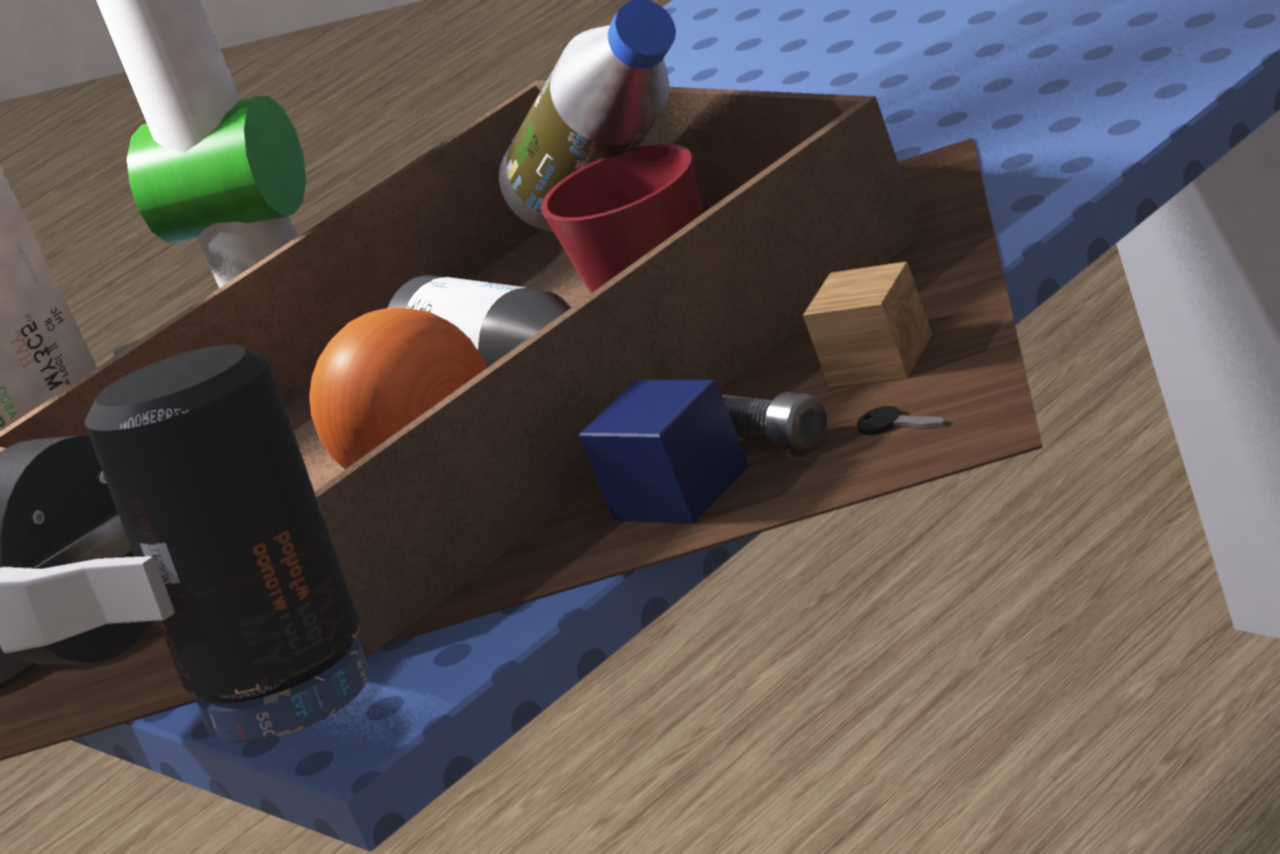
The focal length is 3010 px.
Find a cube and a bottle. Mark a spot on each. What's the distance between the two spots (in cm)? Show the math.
Cube: pixel (868, 325), depth ~ 131.9 cm
Bottle: pixel (590, 105), depth ~ 144.0 cm
Gap across the image ~ 16.5 cm
Depth gap = 144.0 - 131.9 = 12.1 cm
Straight-line distance = sqrt(gap across the image**2 + depth gap**2) = sqrt(16.5**2 + 12.1**2) = 20.5 cm
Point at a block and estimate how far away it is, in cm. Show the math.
Location: (664, 450)
Edges: (597, 478), (732, 424)
Span in pixels = sqrt((732 - 597)**2 + (478 - 424)**2) = 145 px
Actual span ~ 6.2 cm
Distance from the camera = focal length * actual span / span in pixels = 3010 * 6.2 / 145 = 128.7 cm
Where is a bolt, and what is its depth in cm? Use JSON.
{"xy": [781, 419], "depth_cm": 128.8}
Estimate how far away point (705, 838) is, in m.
2.392
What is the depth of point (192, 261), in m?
4.034
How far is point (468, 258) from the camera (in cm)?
160.1
